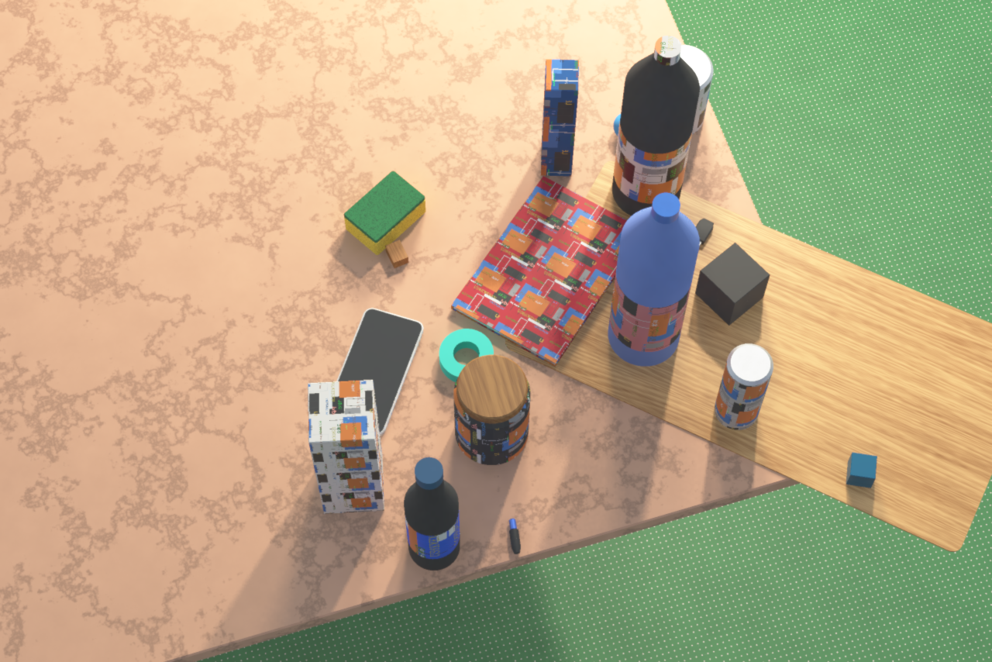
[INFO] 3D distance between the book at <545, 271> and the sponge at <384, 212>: 0.21m
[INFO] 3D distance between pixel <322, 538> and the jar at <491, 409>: 0.26m
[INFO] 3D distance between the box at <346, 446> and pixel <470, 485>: 0.24m
